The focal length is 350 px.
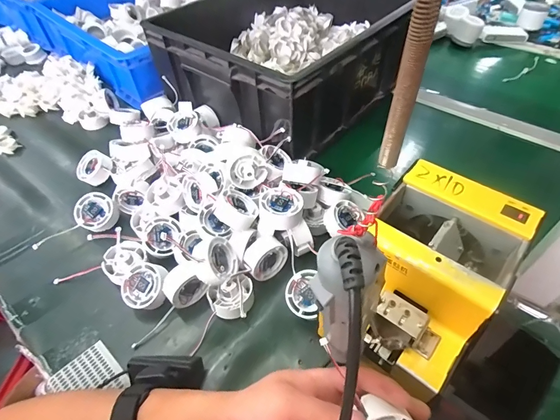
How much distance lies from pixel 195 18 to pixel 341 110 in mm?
353

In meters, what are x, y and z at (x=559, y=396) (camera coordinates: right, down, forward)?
(0.282, 0.188, 0.350)

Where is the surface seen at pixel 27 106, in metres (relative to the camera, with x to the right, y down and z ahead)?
(-0.542, -0.223, 0.745)

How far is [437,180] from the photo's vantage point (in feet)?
1.142

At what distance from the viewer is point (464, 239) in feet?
1.197

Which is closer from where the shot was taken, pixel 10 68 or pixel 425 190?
pixel 425 190

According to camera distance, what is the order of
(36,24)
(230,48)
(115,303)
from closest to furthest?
1. (115,303)
2. (230,48)
3. (36,24)

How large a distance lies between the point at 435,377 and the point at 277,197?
25.4 cm

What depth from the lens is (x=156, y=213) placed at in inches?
19.36

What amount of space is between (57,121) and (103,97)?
137 millimetres

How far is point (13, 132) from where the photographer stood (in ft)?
2.294

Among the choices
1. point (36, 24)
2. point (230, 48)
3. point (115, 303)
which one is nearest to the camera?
point (115, 303)

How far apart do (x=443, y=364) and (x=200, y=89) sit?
57.0cm

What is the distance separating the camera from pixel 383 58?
642mm

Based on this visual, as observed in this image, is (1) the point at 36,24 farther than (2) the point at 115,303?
Yes

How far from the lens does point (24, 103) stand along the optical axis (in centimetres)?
74.9

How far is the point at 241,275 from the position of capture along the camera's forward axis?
1.418 feet

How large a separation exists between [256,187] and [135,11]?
0.707 m

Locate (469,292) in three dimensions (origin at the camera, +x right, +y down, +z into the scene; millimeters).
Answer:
(151, 66, 276)

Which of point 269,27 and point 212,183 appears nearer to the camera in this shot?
point 212,183

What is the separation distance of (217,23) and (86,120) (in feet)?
1.108

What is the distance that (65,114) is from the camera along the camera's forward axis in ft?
2.390

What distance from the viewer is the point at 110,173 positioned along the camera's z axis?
22.85 inches
